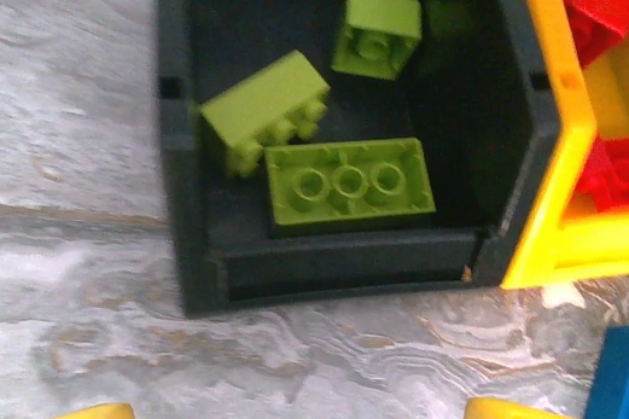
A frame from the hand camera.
If you scanned the image starting at its left edge, which would you reach last, the blue brick at x=628, y=402 or the small lime green lego at x=382, y=31?
The blue brick

Hauling the blue brick at x=628, y=402 over to the small lime green lego at x=382, y=31, which side of the blue brick at x=628, y=402 is the leading side, right or left?
Left

In a top-to-bottom list of what's in the photo, would the small lime green lego at x=382, y=31 be placed ahead of the blue brick at x=628, y=402?
Yes

